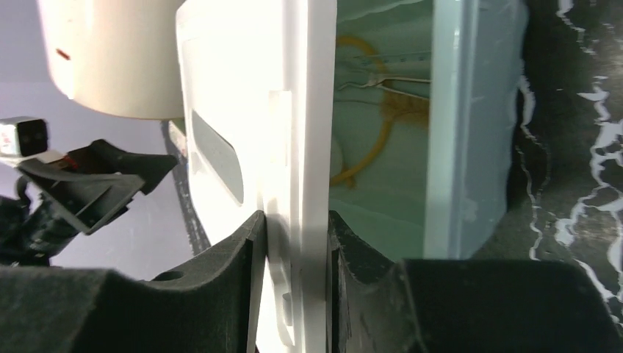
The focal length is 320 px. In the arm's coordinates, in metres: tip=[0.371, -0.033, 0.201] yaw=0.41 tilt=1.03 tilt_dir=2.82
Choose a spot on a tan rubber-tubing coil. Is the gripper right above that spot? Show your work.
Tan rubber-tubing coil: at (368, 132)
Going straight down, the gripper lands at: (295, 217)
Gap right in the picture ≈ -0.114 m, ignoring height (the point only appears right of the landing spot because of the viewpoint)
Gap up in the picture ≈ 0.014 m
Picture right, in the arm's axes = (cos(yaw), sin(yaw)) = (cos(0.41), sin(0.41)) = (0.917, 0.399)
Picture up, in the arm's axes = (-sin(yaw), cos(yaw)) = (-0.399, 0.917)
Move = gap right * picture right + gap up * picture up = -0.114 * (0.917, 0.399) + 0.014 * (-0.399, 0.917) = (-0.110, -0.033) m
Target = tip + move = (0.371, -0.033) + (-0.110, -0.033) = (0.261, -0.066) m
Length of the move = sqrt((-0.110)^2 + (-0.033)^2) = 0.115 m
Lined up (within 0.02 m)? 0.115 >= 0.02, so no
